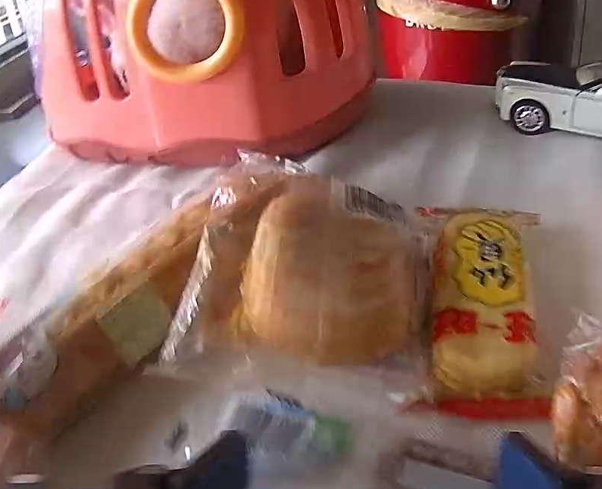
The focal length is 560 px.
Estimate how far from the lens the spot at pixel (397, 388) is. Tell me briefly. 184 millimeters, roughly.
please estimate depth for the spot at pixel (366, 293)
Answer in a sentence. The depth is 178 millimeters.
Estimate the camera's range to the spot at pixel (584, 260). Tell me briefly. Approximately 220 millimeters.
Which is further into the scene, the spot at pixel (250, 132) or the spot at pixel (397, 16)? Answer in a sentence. That would be the spot at pixel (397, 16).
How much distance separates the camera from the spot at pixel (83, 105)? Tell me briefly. Depth: 300 millimeters.
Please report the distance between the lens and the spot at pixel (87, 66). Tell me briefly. About 289 millimeters from the camera.
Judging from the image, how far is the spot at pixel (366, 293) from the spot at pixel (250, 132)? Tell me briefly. About 132 millimeters, straight-line.
